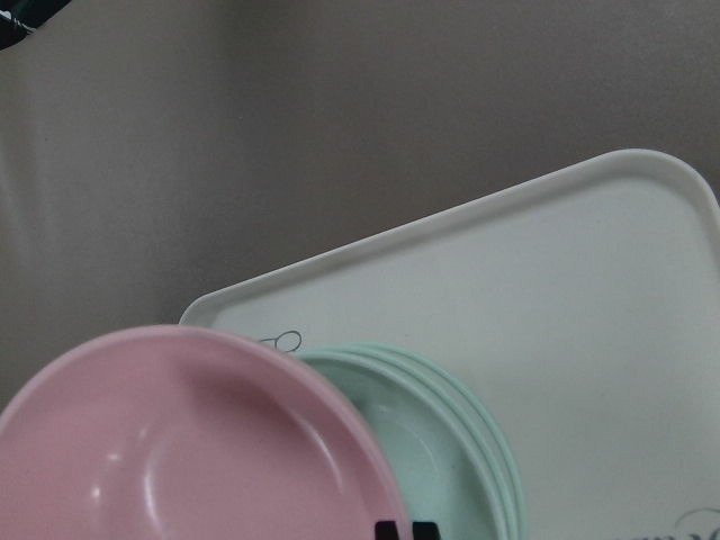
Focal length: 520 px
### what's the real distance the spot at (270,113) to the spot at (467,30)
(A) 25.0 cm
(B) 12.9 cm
B

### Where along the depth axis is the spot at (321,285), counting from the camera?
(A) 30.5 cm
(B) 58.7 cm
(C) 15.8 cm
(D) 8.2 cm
A

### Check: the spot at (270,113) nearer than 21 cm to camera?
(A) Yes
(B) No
B

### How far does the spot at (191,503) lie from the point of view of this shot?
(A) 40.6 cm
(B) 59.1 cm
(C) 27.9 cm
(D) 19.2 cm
D

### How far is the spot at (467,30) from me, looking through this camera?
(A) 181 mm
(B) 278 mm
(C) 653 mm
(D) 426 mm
B

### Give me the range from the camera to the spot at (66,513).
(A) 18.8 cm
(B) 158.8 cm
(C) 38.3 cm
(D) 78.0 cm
A

